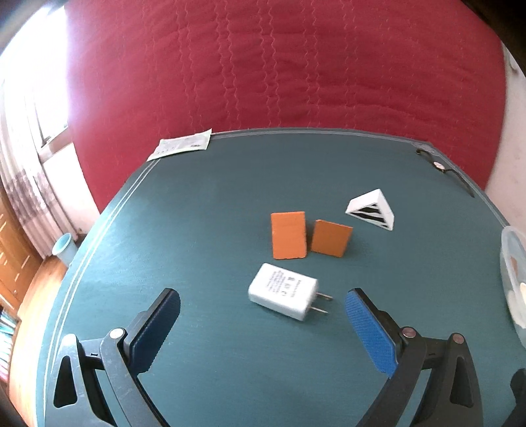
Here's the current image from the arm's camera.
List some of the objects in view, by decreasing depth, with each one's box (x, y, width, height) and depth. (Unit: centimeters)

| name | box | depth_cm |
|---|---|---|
| white triangular block | [346, 189, 48, 41] | 18.8 |
| orange block | [271, 212, 36, 47] | 17.5 |
| orange block | [311, 219, 41, 38] | 16.3 |
| white power adapter | [248, 263, 84, 58] | 13.1 |

